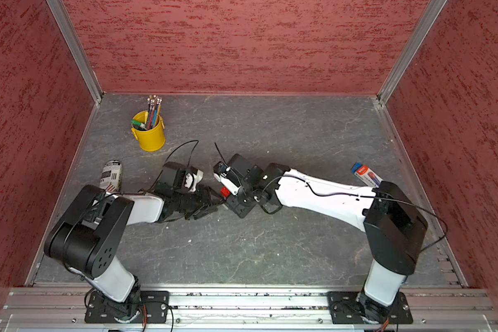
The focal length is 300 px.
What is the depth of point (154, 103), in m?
0.970
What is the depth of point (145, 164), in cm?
102.8
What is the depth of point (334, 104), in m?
1.211
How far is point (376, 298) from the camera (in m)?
0.630
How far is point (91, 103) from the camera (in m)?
1.262
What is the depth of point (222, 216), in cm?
91.3
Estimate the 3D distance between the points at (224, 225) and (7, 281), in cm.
58.0
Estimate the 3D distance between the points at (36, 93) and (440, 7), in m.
1.266
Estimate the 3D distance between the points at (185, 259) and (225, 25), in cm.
73.9
